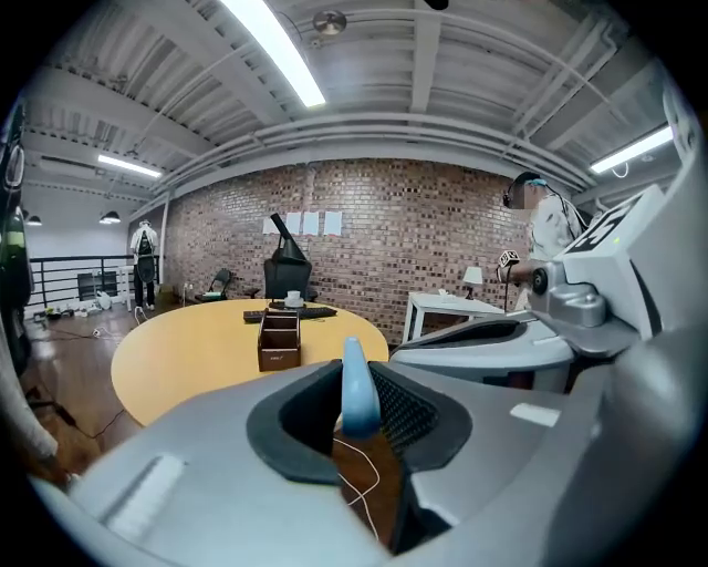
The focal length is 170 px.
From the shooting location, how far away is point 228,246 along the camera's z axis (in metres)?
2.34

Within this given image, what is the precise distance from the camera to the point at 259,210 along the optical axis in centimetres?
218.0

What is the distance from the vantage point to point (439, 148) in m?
1.67

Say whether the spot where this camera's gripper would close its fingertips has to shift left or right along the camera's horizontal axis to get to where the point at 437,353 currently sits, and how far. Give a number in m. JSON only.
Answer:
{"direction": "right", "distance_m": 0.042}

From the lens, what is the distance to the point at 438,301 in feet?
4.77

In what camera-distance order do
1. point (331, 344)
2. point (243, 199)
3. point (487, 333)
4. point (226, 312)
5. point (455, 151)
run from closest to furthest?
1. point (487, 333)
2. point (331, 344)
3. point (226, 312)
4. point (455, 151)
5. point (243, 199)

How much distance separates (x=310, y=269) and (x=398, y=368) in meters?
1.87

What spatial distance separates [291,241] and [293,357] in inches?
26.76

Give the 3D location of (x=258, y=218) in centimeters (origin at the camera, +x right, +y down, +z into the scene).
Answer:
(-141.2, -92.5, 219.3)

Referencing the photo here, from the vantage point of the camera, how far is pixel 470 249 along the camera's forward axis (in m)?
1.74

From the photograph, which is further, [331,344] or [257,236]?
[257,236]

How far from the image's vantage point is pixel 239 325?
0.60 m

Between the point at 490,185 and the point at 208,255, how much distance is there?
4526mm

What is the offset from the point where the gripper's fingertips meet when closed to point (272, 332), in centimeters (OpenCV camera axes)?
(-22.0, 8.2, 29.3)

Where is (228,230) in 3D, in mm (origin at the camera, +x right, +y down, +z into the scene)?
(-2065, -829, 2316)

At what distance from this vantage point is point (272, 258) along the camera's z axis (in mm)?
1740

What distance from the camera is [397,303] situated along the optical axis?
1.94m

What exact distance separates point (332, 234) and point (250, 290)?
113.8 centimetres

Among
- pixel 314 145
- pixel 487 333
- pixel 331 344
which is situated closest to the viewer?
pixel 487 333

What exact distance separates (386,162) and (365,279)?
1513 millimetres

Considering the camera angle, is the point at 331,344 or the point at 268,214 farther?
the point at 268,214

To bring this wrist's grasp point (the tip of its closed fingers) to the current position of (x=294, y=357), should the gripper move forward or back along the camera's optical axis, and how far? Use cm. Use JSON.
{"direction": "forward", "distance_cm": 26.8}

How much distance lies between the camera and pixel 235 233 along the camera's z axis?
7.523ft

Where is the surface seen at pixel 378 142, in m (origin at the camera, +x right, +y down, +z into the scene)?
(0.327, -1.808, 1.792)

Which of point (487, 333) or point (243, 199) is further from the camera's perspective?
point (243, 199)

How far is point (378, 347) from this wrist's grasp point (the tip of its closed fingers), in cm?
48.2

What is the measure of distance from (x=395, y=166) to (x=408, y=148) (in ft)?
1.05
